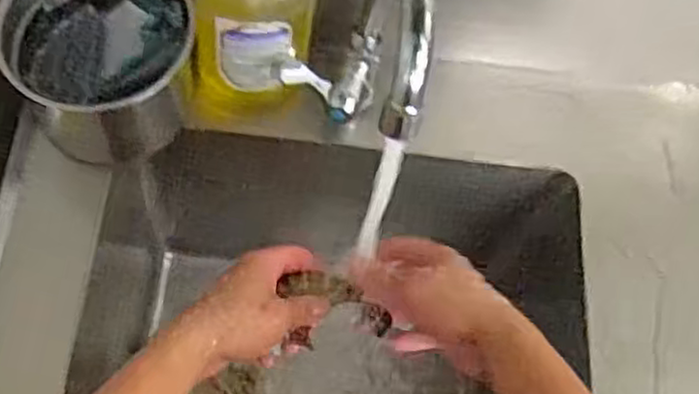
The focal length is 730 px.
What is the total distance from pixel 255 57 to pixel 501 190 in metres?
0.245

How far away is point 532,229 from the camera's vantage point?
0.659 m

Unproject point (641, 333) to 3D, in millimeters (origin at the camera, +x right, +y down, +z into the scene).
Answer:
(227, 110, 615)

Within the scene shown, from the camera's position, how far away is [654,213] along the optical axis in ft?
2.272

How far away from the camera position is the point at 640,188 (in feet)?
2.251

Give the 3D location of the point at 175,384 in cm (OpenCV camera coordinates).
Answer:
(-11.0, 11.9, 44.1)

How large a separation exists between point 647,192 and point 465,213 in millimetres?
156

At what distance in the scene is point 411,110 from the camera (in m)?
0.411

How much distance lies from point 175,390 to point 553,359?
9.00 inches

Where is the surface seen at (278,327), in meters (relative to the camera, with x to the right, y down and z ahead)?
(-0.050, 0.089, 0.488)

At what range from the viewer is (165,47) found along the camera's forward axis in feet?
1.919

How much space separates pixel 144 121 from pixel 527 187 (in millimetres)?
337

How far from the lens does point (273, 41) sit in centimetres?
58.8

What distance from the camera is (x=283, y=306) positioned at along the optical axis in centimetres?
48.9

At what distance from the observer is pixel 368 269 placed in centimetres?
52.3

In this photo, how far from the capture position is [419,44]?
0.399m

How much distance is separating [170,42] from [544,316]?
38.6cm
